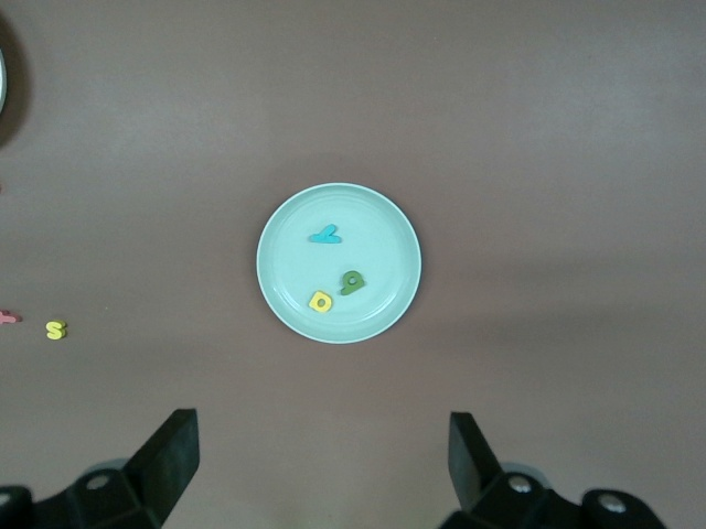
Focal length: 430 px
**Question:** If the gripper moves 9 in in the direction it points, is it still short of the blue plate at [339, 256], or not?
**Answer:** Yep

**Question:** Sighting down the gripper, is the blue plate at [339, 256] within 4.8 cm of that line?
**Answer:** Yep

